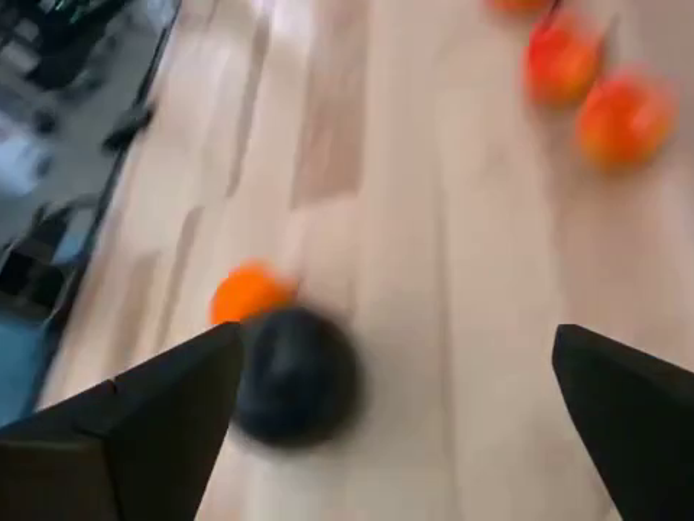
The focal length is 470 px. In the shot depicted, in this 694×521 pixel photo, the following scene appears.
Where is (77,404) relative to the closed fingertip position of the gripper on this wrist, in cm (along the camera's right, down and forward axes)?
(-5.2, 0.1, -4.1)

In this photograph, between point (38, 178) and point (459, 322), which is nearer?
point (459, 322)

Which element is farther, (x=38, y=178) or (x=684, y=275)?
(x=38, y=178)

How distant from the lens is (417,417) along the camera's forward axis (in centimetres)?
17.7

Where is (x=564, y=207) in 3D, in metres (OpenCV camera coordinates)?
(0.086, -0.021, 0.184)

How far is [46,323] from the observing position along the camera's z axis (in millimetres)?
323

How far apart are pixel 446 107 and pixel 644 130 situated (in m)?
0.101

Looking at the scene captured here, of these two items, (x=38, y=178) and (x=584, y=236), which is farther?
(x=38, y=178)

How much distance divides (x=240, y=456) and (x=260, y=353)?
7.2cm

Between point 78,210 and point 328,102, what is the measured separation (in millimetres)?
226

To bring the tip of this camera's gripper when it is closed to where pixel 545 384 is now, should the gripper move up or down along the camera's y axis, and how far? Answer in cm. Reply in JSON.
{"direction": "down", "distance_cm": 2.3}

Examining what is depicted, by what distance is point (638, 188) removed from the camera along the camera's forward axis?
17.2 cm

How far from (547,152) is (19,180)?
10.973 feet

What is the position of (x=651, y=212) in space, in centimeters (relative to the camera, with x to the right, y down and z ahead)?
(11.0, -1.8, 16.6)

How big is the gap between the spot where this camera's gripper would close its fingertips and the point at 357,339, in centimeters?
9.8

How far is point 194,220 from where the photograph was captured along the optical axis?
309 mm

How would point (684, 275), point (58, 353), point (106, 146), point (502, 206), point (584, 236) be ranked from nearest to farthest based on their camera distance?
point (684, 275)
point (584, 236)
point (502, 206)
point (58, 353)
point (106, 146)

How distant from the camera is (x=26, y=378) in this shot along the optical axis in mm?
323

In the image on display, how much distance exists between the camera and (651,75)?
190mm

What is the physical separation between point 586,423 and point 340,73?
0.263 meters

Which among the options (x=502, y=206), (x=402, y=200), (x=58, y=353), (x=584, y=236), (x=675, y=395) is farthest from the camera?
(x=58, y=353)

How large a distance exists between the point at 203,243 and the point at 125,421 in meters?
0.239

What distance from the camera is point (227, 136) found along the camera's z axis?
334 mm

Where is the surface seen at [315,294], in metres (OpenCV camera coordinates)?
(-0.015, 0.017, 0.229)

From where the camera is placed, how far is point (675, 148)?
17.2 centimetres

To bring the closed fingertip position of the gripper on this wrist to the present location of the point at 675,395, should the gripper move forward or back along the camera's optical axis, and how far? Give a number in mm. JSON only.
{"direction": "back", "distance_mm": 39}

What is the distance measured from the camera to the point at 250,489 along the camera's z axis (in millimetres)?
199
